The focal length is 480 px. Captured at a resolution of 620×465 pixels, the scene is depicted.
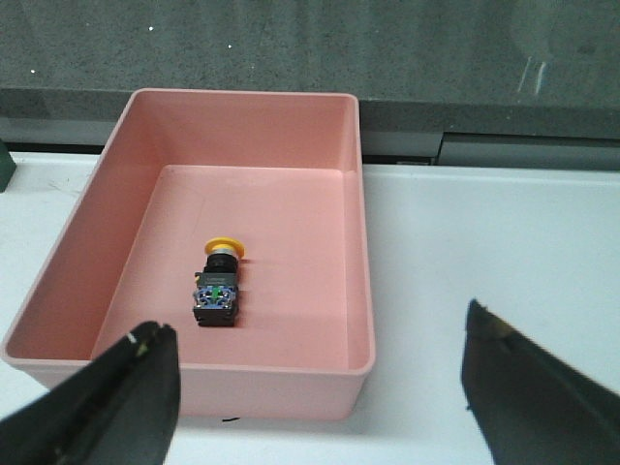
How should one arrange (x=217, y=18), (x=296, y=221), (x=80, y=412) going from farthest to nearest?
(x=217, y=18), (x=296, y=221), (x=80, y=412)

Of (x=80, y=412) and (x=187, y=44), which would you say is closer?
(x=80, y=412)

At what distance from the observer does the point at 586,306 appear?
44.8 centimetres

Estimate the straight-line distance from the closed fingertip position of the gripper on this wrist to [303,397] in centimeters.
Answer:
22.9

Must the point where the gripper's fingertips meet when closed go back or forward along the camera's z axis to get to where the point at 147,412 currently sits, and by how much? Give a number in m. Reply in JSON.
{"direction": "back", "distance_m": 0.018}

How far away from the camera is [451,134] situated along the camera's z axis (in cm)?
55.9

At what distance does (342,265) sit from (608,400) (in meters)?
0.401

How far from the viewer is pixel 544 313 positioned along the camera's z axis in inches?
17.43

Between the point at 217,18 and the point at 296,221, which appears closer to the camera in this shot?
the point at 296,221

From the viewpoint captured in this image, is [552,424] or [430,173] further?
[430,173]

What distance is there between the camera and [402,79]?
1.811ft

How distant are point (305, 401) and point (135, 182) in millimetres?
294

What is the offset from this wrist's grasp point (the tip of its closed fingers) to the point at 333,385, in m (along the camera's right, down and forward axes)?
(0.014, 0.073, 0.191)

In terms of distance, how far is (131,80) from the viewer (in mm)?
536

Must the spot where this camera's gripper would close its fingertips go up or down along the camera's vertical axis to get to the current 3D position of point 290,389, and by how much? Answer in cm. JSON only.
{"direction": "down", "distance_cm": 8.0}

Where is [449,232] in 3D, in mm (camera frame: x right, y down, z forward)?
(153, 12, 511)

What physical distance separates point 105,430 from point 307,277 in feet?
1.268

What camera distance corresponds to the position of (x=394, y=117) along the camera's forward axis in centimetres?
54.1

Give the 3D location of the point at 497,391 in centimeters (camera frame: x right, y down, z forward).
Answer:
(3.8, 3.4, 9.6)

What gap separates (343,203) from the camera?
0.534 metres

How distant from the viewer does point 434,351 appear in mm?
416

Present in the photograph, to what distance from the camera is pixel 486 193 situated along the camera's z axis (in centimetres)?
55.2

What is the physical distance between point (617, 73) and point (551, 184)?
153 millimetres

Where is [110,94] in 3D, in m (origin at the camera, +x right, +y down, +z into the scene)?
(-0.214, -0.139, 0.525)

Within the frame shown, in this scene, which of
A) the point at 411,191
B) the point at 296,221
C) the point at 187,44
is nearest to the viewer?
the point at 296,221

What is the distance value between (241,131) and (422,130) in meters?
0.208

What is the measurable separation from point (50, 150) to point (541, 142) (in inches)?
23.51
